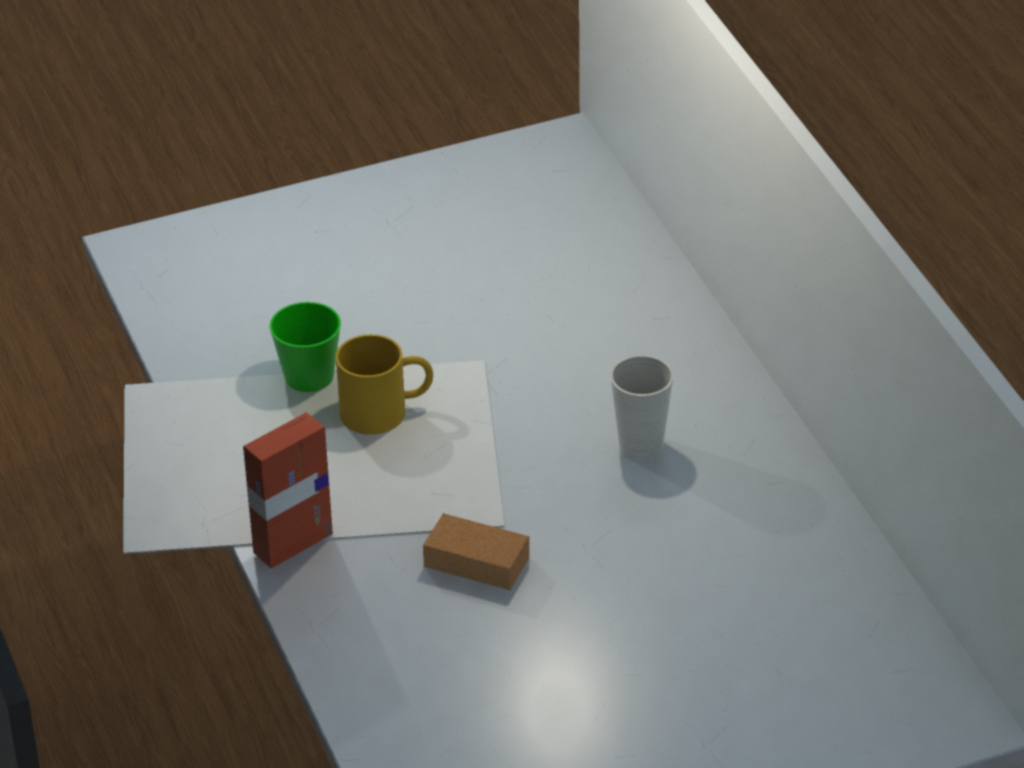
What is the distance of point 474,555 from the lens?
3.728m

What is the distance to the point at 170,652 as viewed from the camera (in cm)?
467.7

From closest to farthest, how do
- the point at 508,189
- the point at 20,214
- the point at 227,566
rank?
the point at 508,189, the point at 227,566, the point at 20,214

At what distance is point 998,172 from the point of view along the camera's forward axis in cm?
550.9

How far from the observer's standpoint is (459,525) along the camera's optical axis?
148.31 inches

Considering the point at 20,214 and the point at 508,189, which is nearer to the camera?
the point at 508,189

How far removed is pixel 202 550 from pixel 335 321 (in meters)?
0.940

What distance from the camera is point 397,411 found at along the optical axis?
12.916 feet

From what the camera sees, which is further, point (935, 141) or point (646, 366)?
point (935, 141)

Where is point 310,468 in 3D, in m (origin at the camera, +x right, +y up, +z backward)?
(-0.230, -0.096, -3.719)

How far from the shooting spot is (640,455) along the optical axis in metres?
3.890

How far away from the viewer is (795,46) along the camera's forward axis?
580.2 cm

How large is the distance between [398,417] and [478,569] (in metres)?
0.291

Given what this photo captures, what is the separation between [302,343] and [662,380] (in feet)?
1.534

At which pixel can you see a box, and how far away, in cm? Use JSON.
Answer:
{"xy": [288, 489], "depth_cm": 371.2}

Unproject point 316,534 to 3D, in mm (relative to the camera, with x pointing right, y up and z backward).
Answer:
(-227, -175, -3787)

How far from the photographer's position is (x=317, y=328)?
13.184 feet

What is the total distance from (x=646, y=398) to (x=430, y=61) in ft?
6.815
